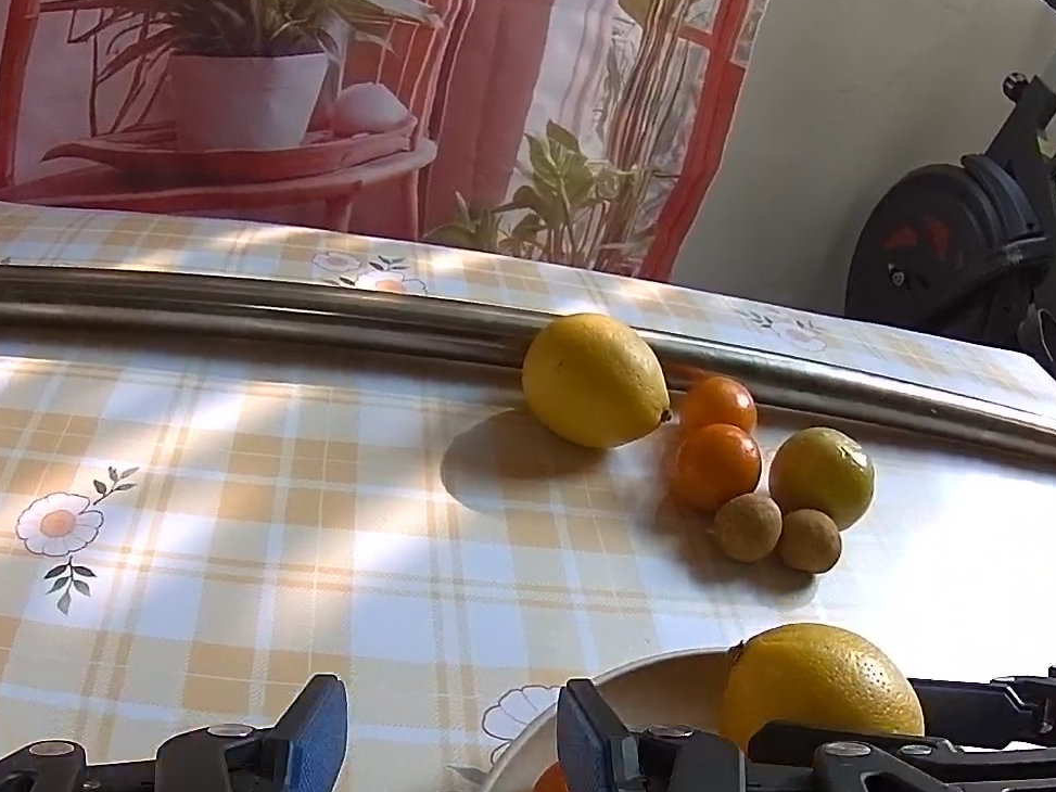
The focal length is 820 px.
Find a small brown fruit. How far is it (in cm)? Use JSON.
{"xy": [809, 545], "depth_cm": 30.5}
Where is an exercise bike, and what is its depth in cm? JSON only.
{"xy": [965, 251], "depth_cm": 109.2}
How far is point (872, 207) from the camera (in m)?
1.415
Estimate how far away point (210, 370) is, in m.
0.343
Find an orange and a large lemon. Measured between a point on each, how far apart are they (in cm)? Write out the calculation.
Orange: at (719, 461), depth ~ 31.8 cm
Large lemon: at (592, 378), depth ~ 31.9 cm
Difference in the image plane ~ 6.2 cm
Depth difference = 31.9 - 31.8 = 0.1 cm
Total distance = sqrt(difference in the image plane**2 + depth difference**2) = sqrt(6.2**2 + 0.1**2) = 6.2 cm
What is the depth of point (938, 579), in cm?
33.1
